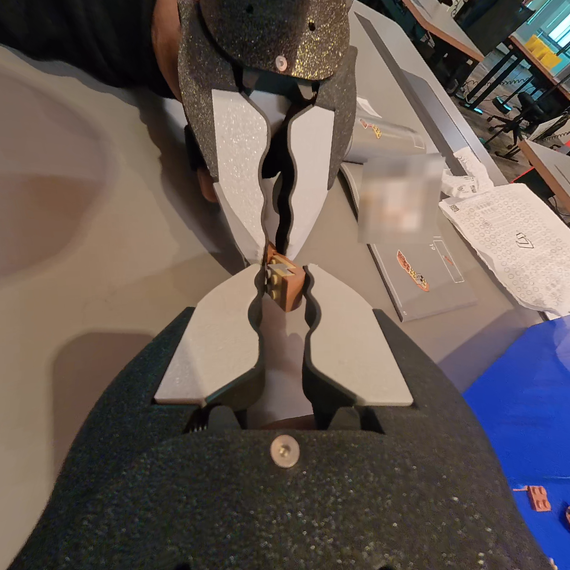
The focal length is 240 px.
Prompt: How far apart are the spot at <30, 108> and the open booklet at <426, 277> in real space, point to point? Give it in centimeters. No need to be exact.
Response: 36 cm

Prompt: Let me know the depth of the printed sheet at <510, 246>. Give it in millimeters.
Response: 310 mm

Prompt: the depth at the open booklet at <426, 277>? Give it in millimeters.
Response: 254 mm

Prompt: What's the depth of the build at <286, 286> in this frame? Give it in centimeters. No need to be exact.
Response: 12 cm

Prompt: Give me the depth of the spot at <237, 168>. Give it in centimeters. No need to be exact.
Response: 12 cm

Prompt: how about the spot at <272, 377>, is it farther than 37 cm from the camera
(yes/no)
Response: no

